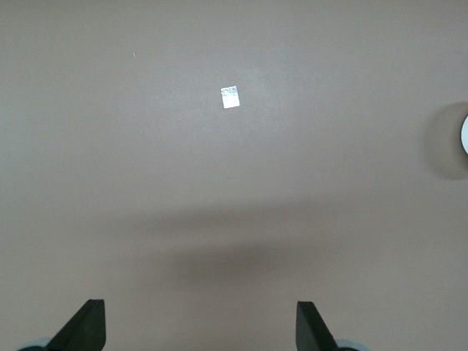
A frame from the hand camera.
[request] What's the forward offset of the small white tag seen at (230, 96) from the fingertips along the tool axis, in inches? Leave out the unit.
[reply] 13.8
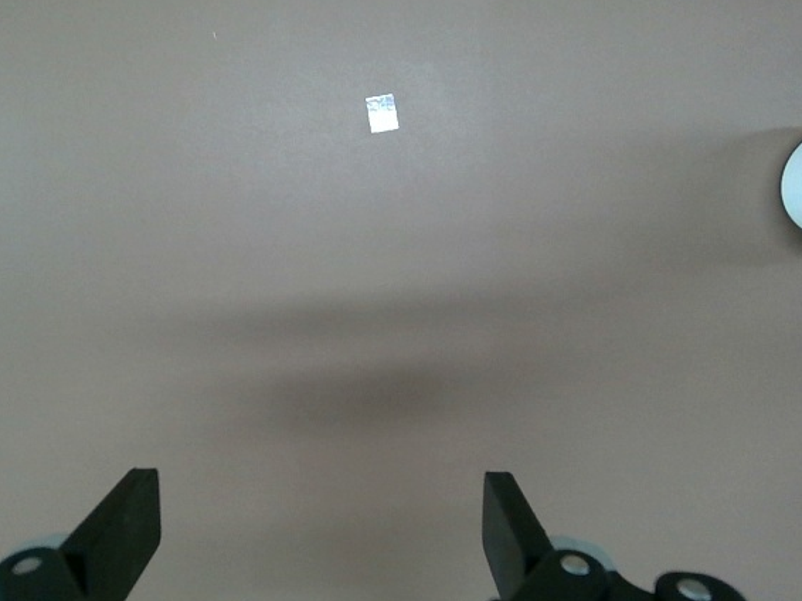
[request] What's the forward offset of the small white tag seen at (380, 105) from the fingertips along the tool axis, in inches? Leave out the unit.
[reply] 13.2
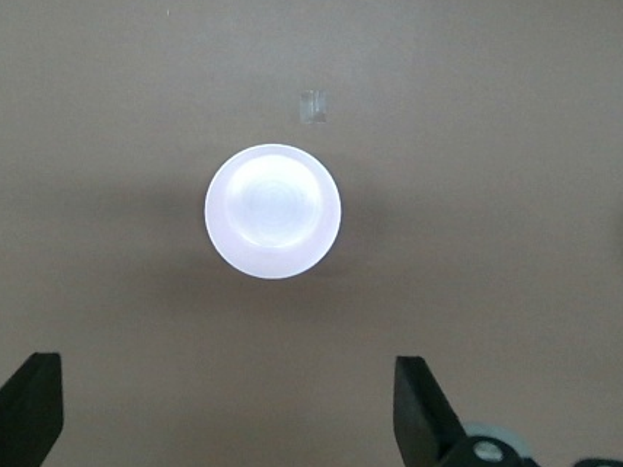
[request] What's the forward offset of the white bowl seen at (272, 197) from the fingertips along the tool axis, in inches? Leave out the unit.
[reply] 14.7
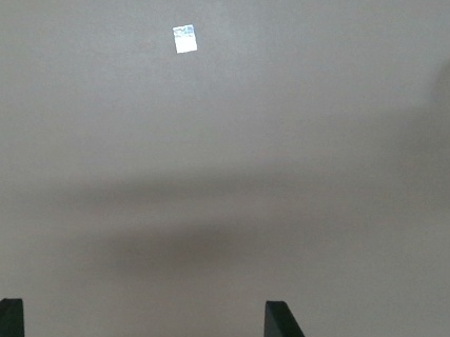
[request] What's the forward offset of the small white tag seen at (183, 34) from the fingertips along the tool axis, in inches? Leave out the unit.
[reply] 13.4
